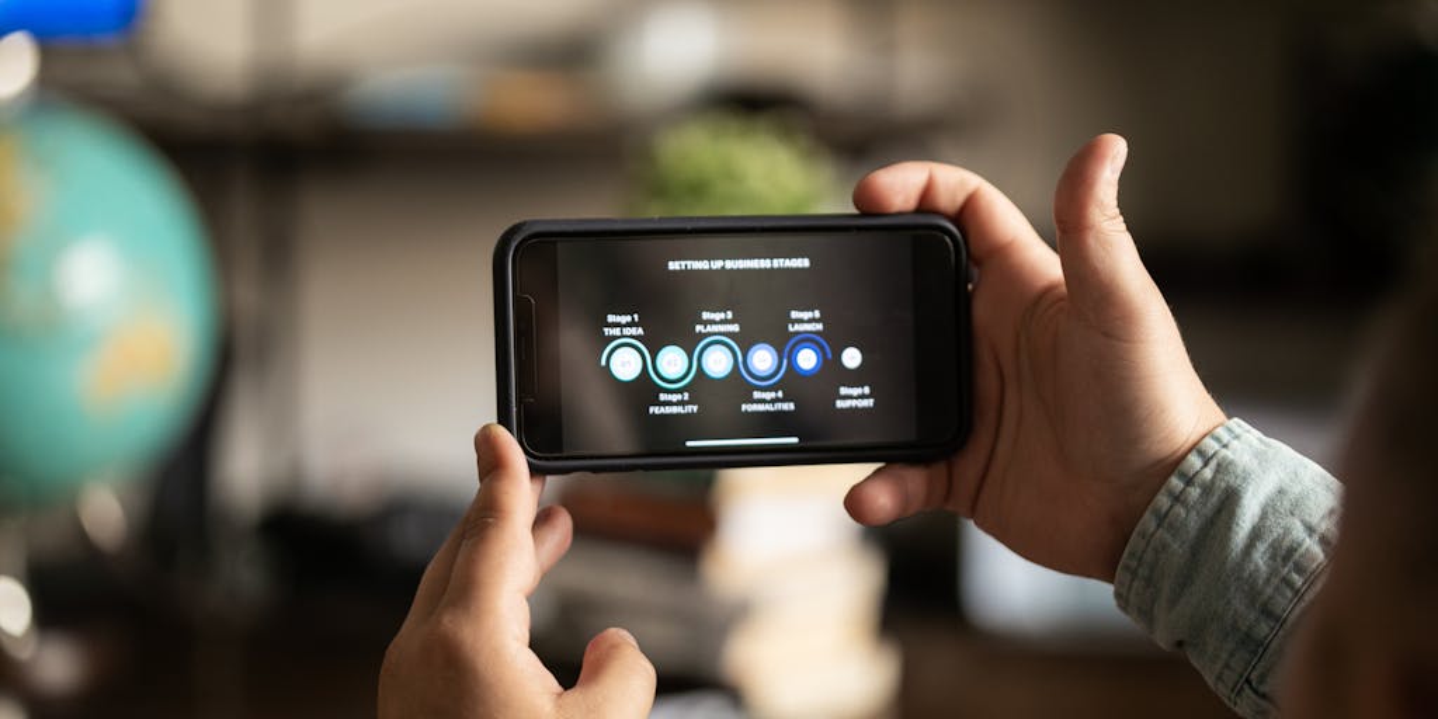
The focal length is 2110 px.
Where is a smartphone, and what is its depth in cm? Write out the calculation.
Position in the image: (732, 340)
Opposite edges: (499, 344), (969, 340)
Span in pixels = sqrt((969 - 499)^2 + (344 - 340)^2) = 470 px
Physical span: about 15.1 cm
Depth = focal length * physical span / span in pixels = 2110 * 15.1 / 470 = 67.8 cm
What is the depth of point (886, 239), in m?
0.689
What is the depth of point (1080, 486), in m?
0.672
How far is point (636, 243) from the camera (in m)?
0.672
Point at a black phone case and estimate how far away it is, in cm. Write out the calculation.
Position in the image: (726, 226)
Opposite edges: (497, 325), (968, 343)
Span in pixels = sqrt((968 - 497)^2 + (343 - 325)^2) = 471 px
Physical span: about 14.9 cm
Depth = focal length * physical span / span in pixels = 2110 * 14.9 / 471 = 66.7 cm
